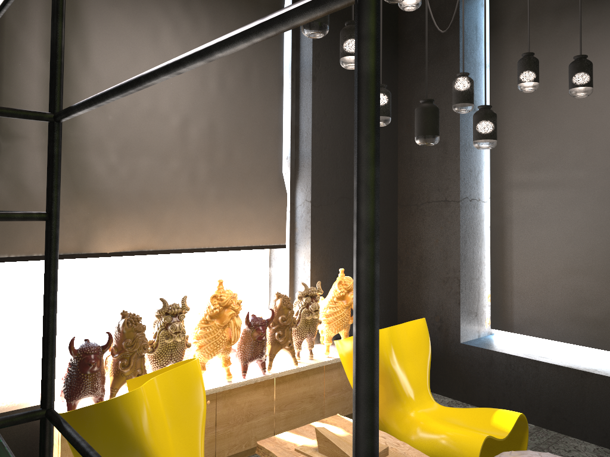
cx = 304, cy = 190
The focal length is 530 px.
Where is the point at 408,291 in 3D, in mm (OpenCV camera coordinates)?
(966, 944, 4923)

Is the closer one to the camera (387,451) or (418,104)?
(387,451)

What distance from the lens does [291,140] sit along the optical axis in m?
4.49

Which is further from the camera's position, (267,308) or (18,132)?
(267,308)

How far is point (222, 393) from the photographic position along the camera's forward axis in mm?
3288

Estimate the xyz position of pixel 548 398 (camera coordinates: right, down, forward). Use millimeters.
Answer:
(1810, 1546, 3910)

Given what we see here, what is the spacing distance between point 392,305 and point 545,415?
5.04 ft

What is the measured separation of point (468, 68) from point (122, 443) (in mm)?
3974

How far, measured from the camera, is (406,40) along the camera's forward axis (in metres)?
5.03

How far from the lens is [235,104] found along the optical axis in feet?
13.6

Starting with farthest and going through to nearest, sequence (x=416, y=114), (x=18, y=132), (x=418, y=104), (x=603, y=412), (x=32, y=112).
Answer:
1. (x=418, y=104)
2. (x=603, y=412)
3. (x=18, y=132)
4. (x=416, y=114)
5. (x=32, y=112)

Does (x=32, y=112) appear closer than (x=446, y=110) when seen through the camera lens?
Yes

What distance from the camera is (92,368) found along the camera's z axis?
2.68 meters

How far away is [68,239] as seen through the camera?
3305 mm

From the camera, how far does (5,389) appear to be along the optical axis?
10.1ft

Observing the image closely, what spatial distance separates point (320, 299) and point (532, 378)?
1717 mm

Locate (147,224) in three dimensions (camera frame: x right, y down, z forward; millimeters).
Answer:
(-1085, 236, 3629)

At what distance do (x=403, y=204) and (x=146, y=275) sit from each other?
7.96ft

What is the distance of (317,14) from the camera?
0.27 metres

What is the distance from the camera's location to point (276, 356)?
3.91 metres

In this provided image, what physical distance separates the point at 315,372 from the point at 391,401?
73 centimetres

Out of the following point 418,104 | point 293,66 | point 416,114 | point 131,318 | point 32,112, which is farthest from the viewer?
point 418,104

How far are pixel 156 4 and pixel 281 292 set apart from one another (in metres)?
2.48
